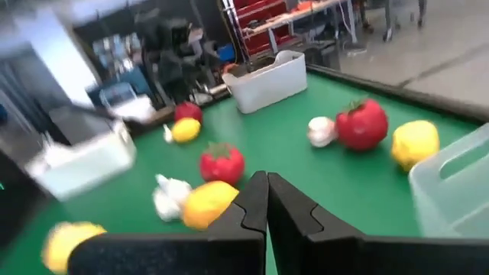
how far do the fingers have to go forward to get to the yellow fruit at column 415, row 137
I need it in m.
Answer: 0.159m
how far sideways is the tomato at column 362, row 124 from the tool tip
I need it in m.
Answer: right by 0.140m
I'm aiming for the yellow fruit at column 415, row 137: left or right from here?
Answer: right
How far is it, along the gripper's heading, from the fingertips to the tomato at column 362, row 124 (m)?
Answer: 0.206m
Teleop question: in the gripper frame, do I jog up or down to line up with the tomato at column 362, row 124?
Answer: down
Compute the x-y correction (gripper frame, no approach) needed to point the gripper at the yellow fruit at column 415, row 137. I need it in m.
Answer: right by 0.178m; down by 0.039m
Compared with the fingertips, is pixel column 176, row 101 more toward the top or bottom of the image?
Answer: top
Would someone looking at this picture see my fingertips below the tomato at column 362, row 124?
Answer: yes
